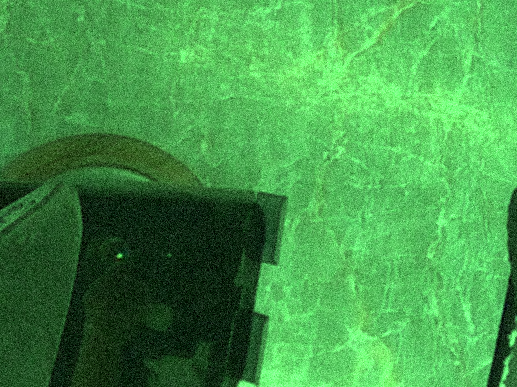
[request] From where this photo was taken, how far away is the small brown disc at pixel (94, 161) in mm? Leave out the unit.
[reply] 272
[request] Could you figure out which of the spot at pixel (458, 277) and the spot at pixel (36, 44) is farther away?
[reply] spot at pixel (458, 277)
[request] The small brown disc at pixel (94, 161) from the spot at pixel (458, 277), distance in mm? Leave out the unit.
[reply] 156
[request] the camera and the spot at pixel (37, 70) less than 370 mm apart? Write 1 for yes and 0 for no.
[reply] 1
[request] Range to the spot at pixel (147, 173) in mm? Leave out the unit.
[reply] 276
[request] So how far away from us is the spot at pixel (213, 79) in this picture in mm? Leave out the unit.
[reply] 290
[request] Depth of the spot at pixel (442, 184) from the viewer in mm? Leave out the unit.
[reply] 315
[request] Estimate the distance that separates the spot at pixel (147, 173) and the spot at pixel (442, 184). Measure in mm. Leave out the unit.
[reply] 123
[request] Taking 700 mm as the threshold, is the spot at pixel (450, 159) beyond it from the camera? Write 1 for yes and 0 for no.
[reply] 0
